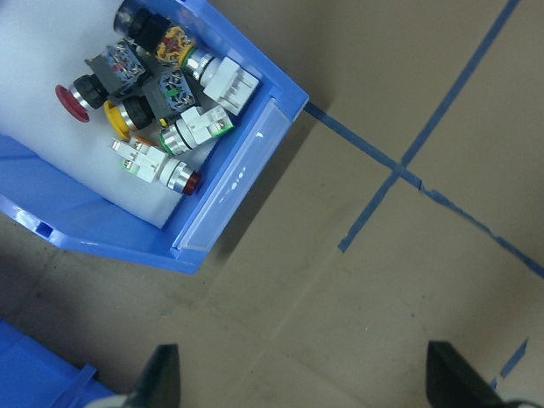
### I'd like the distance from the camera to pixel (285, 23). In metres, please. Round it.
0.40 metres.

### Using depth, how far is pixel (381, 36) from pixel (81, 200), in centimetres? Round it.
33 centimetres.

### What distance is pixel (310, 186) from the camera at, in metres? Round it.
0.42 metres.

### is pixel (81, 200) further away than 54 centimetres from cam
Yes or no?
No.

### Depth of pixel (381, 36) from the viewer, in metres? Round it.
0.40 metres.

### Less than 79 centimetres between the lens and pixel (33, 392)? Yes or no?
Yes.

